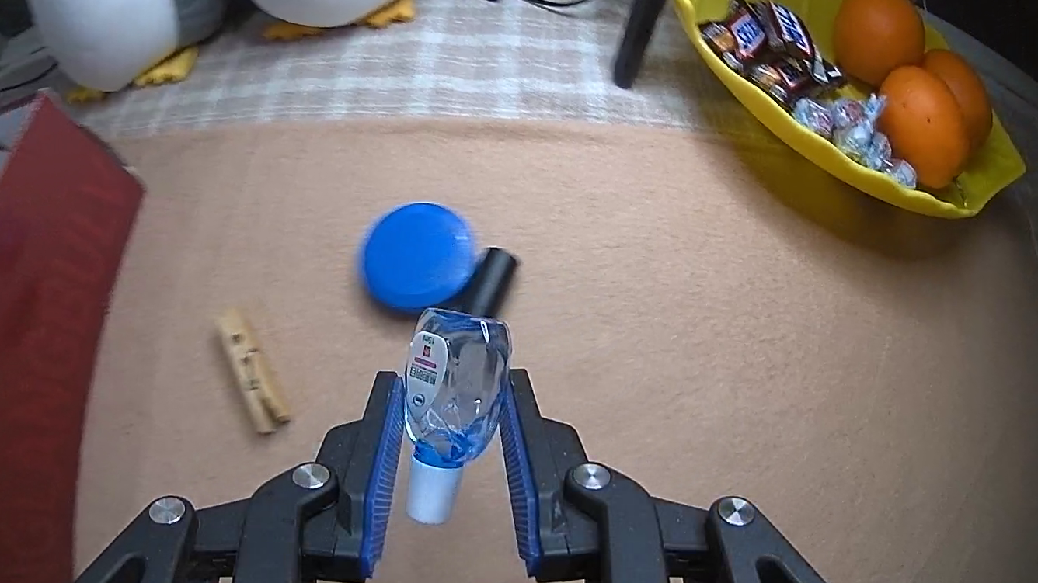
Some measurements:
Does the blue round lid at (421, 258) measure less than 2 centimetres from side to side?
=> no
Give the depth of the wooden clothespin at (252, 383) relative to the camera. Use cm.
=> 19.0 centimetres, roughly.
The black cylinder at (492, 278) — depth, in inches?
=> Roughly 7.6 inches.
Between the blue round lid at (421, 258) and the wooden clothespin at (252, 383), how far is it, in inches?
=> Approximately 3.6 inches.
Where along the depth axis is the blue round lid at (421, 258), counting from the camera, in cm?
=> Close to 20.1 centimetres.
